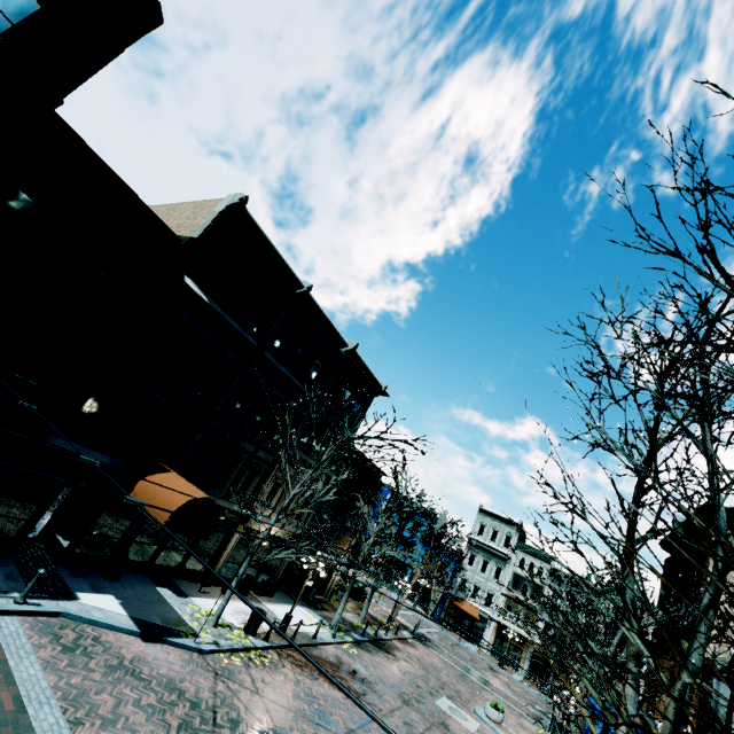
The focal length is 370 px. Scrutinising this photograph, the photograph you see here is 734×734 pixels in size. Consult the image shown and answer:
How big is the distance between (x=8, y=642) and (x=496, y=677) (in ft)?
119

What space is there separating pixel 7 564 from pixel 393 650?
21.6 meters

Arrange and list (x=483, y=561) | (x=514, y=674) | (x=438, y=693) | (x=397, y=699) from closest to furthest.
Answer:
(x=397, y=699)
(x=438, y=693)
(x=514, y=674)
(x=483, y=561)

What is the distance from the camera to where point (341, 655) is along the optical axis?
59.9 feet

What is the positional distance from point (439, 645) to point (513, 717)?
32.1 ft

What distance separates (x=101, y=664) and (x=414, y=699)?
592 inches

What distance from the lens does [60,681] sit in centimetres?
824

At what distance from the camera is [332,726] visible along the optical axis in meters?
12.0

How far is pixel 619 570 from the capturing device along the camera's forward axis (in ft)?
59.3

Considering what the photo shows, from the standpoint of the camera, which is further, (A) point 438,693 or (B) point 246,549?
(A) point 438,693

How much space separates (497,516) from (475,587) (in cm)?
861

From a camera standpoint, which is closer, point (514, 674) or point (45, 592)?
point (45, 592)

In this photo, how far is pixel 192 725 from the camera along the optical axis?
29.6 feet

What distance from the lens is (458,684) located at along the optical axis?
23.9 meters

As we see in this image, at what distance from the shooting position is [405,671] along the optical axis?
2094 centimetres

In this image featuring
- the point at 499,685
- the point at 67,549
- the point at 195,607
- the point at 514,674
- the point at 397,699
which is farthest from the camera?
the point at 514,674

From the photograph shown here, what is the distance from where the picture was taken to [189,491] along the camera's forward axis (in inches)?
477

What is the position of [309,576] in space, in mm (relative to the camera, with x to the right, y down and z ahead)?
(-2712, 9802, 17188)

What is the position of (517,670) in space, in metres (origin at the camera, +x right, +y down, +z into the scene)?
(15.64, 31.46, 38.06)

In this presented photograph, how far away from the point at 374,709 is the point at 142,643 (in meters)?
9.57

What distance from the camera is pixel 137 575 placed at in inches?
581

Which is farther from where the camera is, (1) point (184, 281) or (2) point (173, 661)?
(1) point (184, 281)

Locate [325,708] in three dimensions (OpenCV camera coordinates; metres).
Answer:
(-1.47, 11.97, 12.88)
